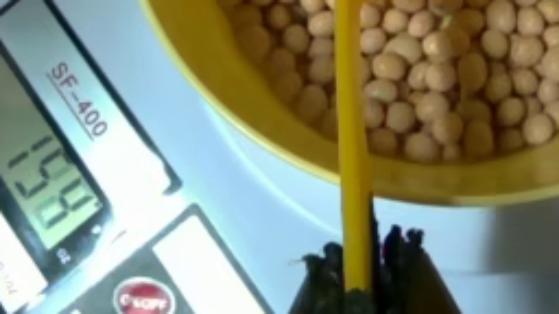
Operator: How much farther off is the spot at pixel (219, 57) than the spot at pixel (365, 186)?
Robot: About 34 mm.
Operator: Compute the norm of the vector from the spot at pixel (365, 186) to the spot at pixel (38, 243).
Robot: About 115 mm.
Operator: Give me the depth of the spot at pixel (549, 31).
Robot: About 144 mm.
